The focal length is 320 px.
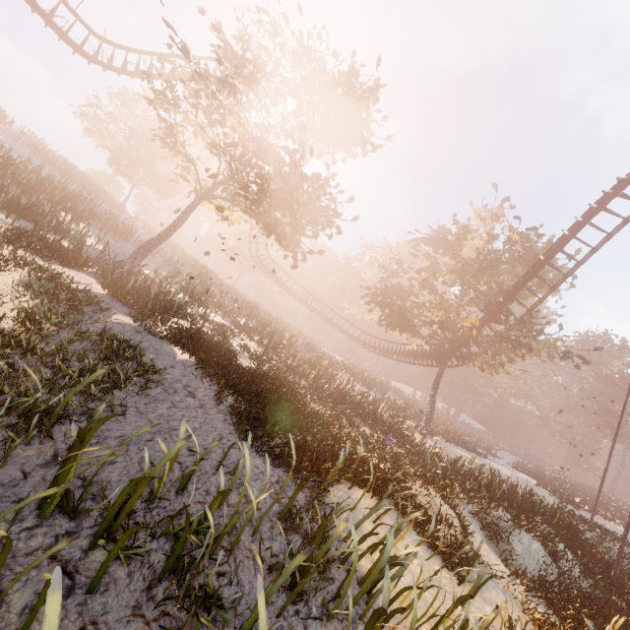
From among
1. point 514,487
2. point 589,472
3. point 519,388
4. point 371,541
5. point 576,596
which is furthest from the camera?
point 519,388

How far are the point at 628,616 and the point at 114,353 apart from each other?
19073mm

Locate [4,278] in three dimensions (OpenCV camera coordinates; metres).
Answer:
(-7.34, -0.87, 7.45)

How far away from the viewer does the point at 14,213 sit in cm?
1262

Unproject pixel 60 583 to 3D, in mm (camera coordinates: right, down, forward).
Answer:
(-1243, 1311, 1539)

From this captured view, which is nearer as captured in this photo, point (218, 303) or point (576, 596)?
point (576, 596)

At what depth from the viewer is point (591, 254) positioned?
17.2 meters

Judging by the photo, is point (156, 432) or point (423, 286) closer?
point (156, 432)

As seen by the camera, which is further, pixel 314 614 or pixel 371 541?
pixel 371 541

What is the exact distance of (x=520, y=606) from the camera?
8.66 metres

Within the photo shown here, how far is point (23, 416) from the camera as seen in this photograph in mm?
3764

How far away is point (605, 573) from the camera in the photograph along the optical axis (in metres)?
12.7

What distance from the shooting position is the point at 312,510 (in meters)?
5.23

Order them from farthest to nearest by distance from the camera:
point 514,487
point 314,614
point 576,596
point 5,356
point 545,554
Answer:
point 514,487 > point 545,554 > point 576,596 > point 5,356 > point 314,614

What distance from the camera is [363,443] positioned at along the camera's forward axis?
13453mm

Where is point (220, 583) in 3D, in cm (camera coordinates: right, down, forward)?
(-96, 270, 317)

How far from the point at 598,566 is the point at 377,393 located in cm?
2296

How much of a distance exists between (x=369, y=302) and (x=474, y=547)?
19.0m

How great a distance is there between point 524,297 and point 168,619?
87.9 ft

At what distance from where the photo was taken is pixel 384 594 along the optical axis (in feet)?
10.7

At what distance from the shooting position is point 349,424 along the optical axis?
607 inches

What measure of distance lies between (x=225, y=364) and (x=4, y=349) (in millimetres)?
6617

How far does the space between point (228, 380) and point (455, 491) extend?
410 inches
